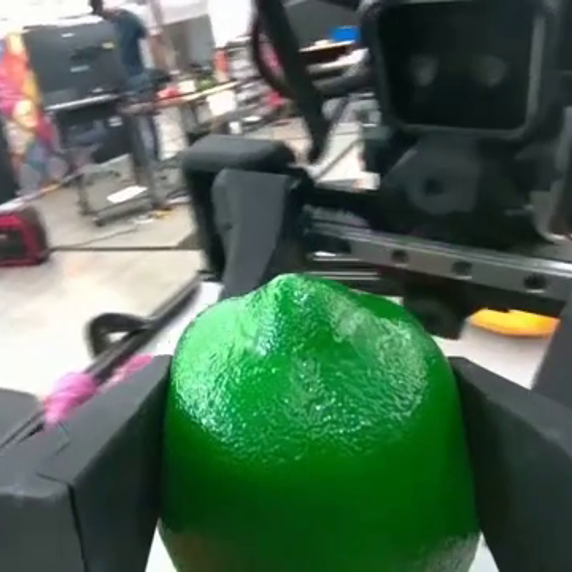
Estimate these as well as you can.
Operator: Distance, please: fingertips to the fruit at pixel (x=307, y=429). A rough figure will do. Reply in plain English.
Robot: Looks like 33 mm.
